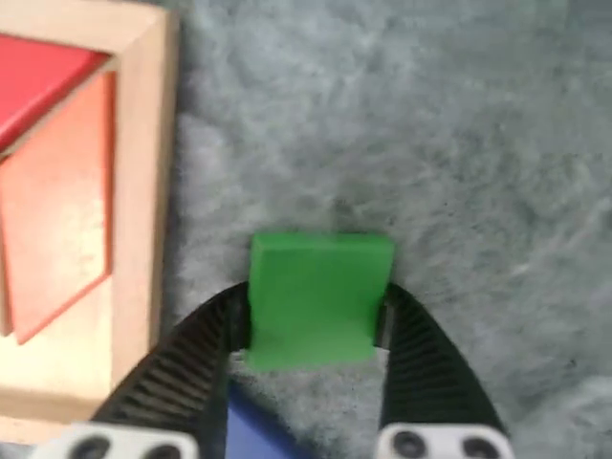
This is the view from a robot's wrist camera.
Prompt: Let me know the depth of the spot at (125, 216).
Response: 10.1 cm.

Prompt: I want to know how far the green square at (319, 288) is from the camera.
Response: 10.6 cm.

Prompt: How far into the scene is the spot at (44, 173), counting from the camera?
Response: 9.8 cm.

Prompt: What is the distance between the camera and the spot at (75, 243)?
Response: 10.4 cm.

